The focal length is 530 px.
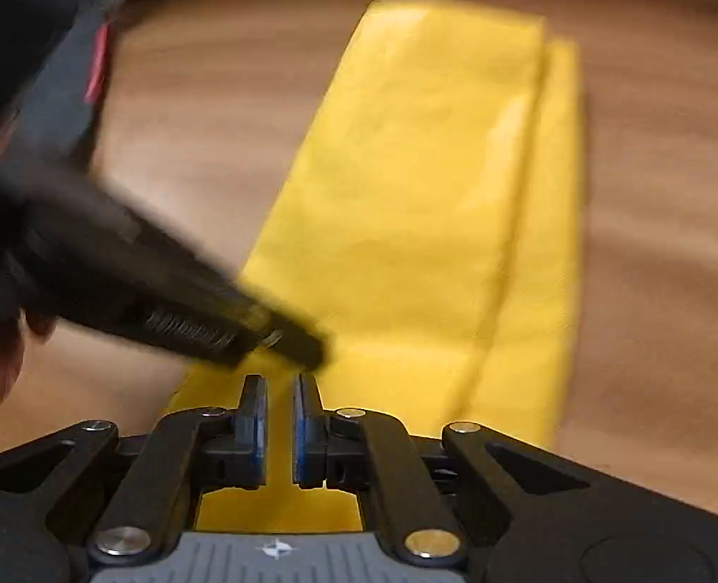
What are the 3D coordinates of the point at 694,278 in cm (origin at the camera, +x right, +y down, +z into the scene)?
(15.7, -0.4, 21.0)

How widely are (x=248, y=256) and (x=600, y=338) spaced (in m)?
0.17

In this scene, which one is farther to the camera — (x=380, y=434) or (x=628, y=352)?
(x=628, y=352)

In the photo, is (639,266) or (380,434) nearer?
(380,434)

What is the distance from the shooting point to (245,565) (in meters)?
0.05

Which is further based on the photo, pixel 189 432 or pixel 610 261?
pixel 610 261

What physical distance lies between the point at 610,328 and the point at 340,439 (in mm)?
159

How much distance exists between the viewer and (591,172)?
0.26 metres

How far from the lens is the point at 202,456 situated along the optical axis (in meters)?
0.09

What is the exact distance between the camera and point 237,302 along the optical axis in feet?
0.53

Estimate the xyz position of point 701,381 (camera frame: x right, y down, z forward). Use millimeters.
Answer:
(144, 38, 185)

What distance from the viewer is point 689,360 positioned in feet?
0.63

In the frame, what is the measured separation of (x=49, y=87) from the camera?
42.6 cm

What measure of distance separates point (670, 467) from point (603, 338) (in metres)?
0.06

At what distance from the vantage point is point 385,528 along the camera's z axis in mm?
63

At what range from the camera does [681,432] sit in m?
0.18

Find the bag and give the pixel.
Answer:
(436,182)

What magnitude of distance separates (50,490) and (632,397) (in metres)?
0.20
